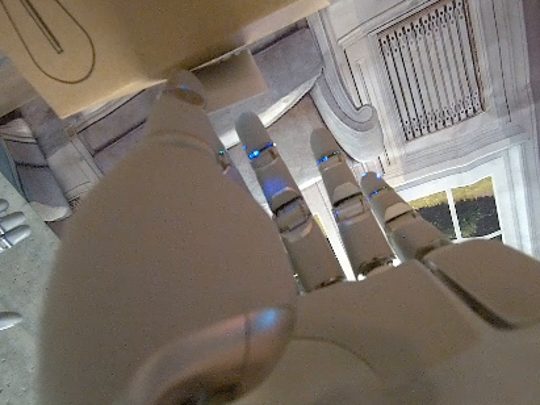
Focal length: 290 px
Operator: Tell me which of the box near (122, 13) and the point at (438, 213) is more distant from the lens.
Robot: The point at (438, 213).
